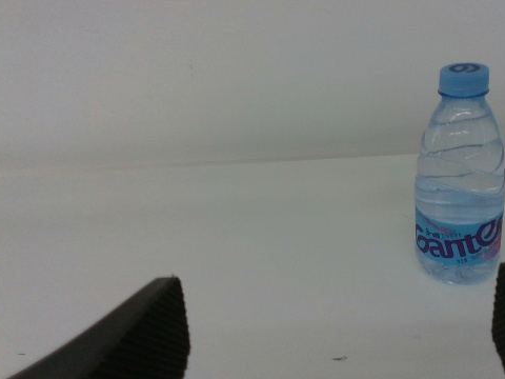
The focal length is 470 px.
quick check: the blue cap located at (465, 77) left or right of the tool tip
right
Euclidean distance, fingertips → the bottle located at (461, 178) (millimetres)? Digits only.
232
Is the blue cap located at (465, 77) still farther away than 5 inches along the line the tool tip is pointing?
Yep
